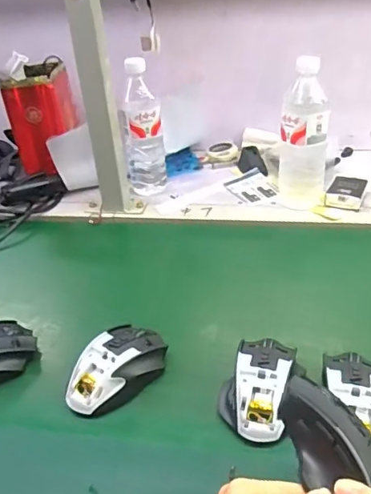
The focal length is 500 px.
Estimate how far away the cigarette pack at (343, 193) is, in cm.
79.6
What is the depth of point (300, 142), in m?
0.725
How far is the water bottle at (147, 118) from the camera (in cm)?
83.0
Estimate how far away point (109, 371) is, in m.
0.500
